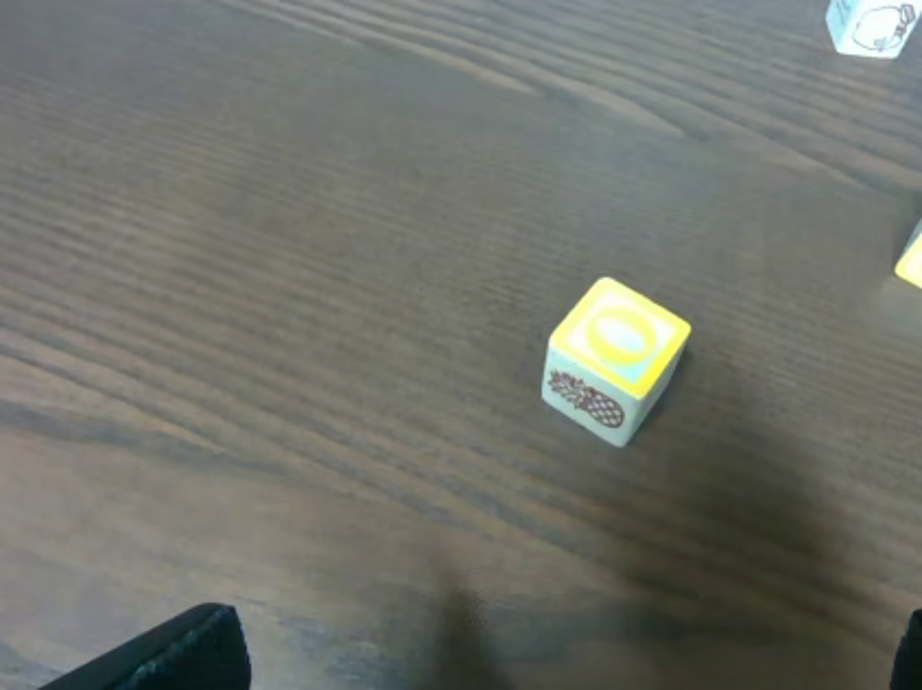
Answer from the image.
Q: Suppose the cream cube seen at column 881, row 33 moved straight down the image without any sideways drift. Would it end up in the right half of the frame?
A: Yes
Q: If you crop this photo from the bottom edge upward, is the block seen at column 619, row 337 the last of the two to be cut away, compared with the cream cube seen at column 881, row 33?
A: No
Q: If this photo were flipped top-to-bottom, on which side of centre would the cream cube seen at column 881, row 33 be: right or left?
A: Right
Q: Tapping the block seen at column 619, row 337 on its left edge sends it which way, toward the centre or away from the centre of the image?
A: Away from the centre
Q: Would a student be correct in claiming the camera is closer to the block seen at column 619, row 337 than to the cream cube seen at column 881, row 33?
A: Yes
